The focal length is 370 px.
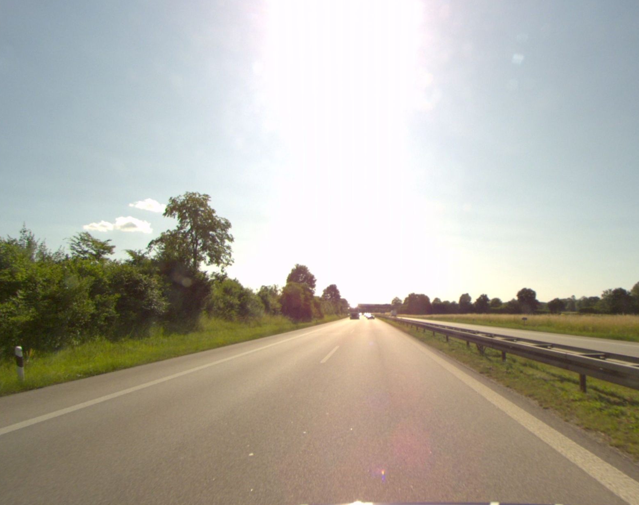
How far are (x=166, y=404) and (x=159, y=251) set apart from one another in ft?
100

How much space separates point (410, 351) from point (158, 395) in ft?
30.2

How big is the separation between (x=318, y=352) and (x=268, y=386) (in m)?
7.14

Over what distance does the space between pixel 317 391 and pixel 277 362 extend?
5.48m

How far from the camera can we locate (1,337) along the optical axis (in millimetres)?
13461

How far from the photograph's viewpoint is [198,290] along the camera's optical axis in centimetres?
2846

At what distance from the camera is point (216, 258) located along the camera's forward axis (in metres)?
33.7

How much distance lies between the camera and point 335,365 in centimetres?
1136

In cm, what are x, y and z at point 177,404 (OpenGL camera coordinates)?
(-271, -295, -721)

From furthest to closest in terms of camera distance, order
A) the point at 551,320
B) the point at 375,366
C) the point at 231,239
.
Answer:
the point at 551,320
the point at 231,239
the point at 375,366

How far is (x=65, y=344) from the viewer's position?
15.7 m

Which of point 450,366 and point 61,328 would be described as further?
point 61,328

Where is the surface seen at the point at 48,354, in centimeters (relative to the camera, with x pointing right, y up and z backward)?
(-969, -380, -1451)

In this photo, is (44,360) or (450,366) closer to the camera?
(450,366)

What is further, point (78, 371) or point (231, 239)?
point (231, 239)

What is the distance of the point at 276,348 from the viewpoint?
1845 centimetres

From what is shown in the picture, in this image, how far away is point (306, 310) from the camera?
79.0 meters

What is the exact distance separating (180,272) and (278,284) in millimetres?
47486

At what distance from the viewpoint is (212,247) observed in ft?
112

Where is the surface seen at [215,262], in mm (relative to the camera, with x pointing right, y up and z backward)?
(-8807, -1087, -34353)

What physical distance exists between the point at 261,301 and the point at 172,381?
37582mm

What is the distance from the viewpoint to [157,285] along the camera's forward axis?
2388 cm

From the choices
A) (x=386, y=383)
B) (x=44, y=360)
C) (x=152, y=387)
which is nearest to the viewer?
(x=386, y=383)
